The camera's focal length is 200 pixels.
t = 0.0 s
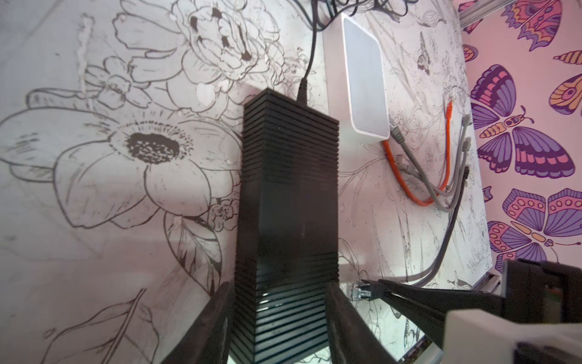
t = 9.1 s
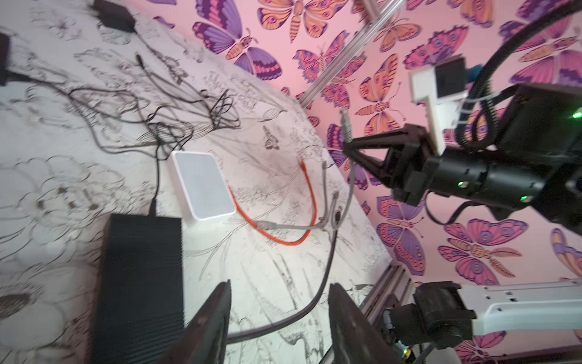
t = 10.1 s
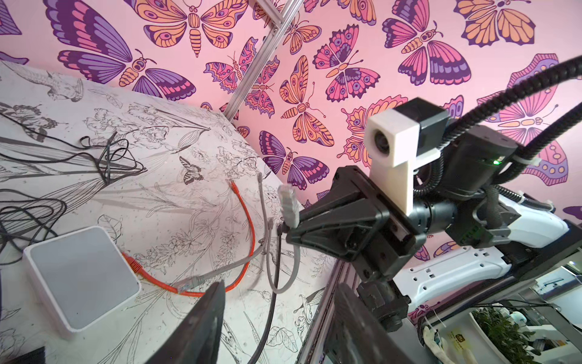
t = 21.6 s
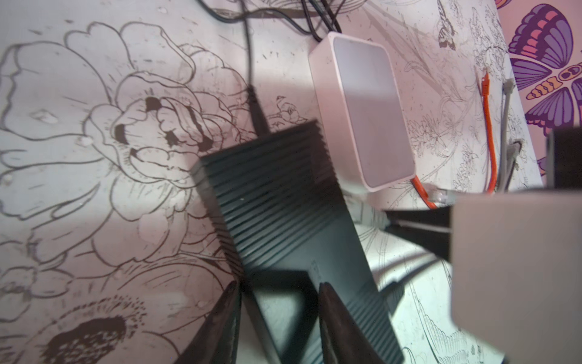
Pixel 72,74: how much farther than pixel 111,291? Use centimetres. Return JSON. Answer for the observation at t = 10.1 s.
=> {"answer_cm": 23.2}
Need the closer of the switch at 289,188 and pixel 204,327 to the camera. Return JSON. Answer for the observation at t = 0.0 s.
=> {"answer": "pixel 204,327"}
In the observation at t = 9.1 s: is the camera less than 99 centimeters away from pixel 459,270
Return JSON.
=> {"answer": true}
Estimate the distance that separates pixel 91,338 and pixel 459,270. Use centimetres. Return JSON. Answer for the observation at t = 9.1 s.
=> {"answer_cm": 82.9}
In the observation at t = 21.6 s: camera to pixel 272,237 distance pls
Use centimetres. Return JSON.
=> {"answer_cm": 8.8}
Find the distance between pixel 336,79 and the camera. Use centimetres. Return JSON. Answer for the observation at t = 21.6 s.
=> {"answer_cm": 13.4}
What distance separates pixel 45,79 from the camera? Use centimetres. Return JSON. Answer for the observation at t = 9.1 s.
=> {"answer_cm": 24.1}
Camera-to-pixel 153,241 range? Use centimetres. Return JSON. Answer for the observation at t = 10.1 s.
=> {"answer_cm": 32.4}
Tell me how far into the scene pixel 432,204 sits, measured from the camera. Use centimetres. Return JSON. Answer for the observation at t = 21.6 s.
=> {"answer_cm": 20.6}
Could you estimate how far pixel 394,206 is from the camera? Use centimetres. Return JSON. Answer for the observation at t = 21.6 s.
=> {"answer_cm": 17.8}
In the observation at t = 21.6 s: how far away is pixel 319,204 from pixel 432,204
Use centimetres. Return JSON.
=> {"answer_cm": 16.9}
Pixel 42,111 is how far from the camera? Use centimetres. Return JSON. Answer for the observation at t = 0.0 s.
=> {"answer_cm": 8.2}
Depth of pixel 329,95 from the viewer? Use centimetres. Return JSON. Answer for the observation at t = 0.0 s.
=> {"answer_cm": 19.1}
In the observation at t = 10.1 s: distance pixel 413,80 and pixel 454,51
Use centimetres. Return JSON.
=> {"answer_cm": 11.1}
